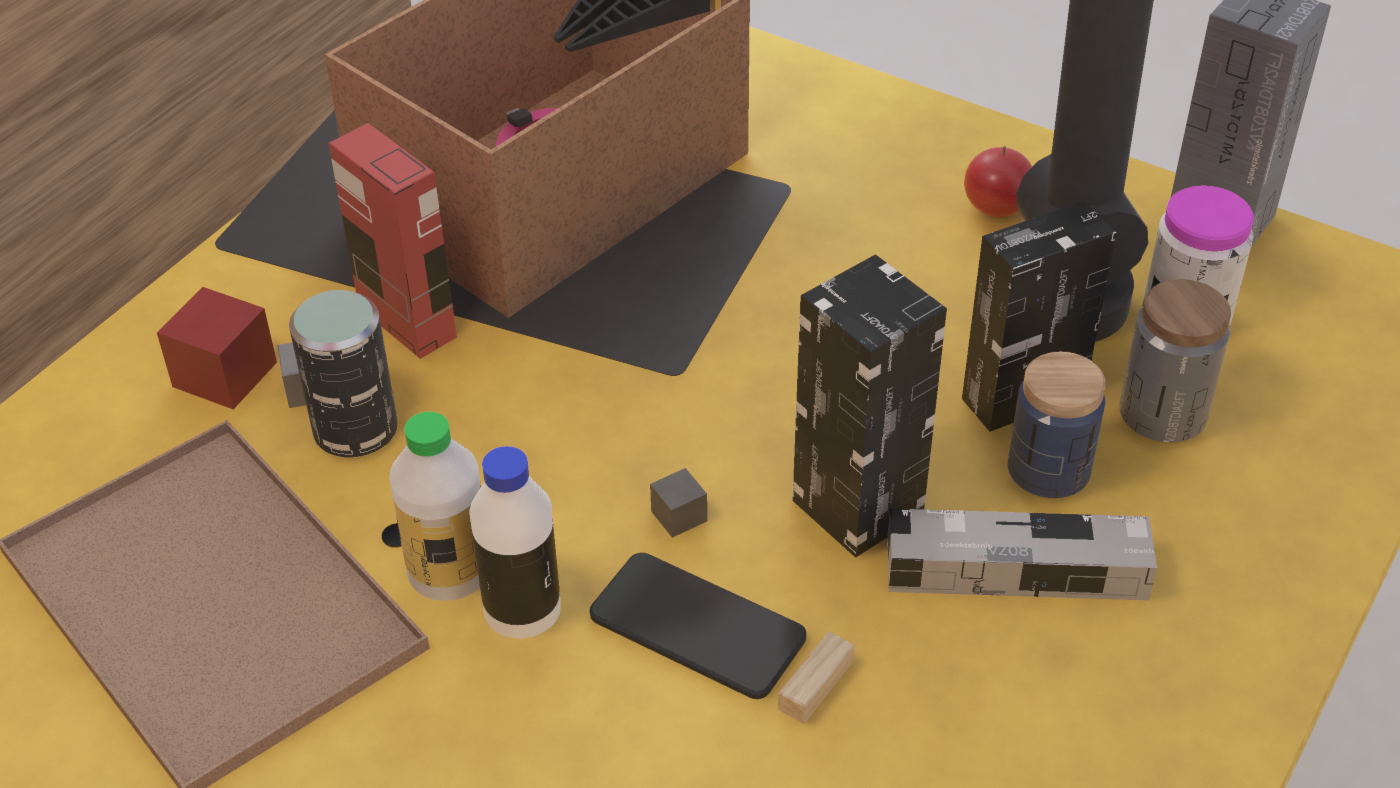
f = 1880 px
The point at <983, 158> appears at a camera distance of 1.62 m.
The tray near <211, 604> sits 1.34 m from the camera.
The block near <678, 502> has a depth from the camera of 1.37 m.
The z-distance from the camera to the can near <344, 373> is 1.38 m.
